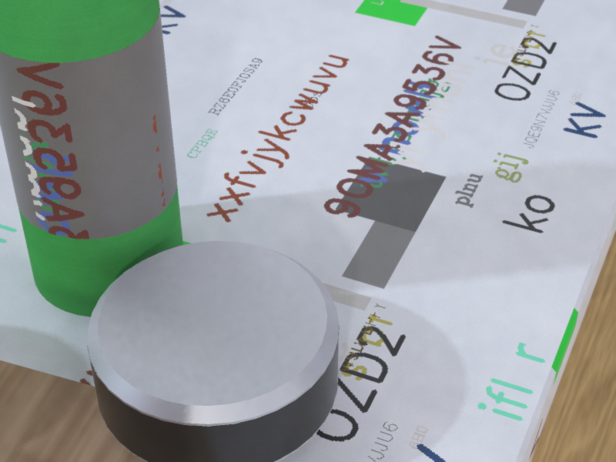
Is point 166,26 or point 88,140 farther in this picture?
point 166,26

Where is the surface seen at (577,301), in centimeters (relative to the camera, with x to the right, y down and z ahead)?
(10.4, 2.7, 46.0)

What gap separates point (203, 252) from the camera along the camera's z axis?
42.6 centimetres

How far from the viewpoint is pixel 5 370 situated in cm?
43.1

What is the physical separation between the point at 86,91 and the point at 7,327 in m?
0.112

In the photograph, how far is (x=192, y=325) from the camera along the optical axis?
0.399 m

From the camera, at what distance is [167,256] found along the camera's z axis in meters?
0.425

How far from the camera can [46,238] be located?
433 millimetres

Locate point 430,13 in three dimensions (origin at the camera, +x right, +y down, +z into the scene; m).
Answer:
(0.063, -0.112, 0.616)

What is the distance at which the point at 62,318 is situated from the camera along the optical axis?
45.4 cm

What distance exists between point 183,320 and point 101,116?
0.073 meters

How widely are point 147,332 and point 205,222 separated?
105mm

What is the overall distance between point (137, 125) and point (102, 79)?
2.5 centimetres

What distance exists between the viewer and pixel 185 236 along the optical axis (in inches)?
19.21

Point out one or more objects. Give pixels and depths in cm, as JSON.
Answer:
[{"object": "can", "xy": [215, 354], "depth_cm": 38.9}]

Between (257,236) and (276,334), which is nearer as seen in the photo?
(276,334)

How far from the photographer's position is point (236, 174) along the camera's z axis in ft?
1.700
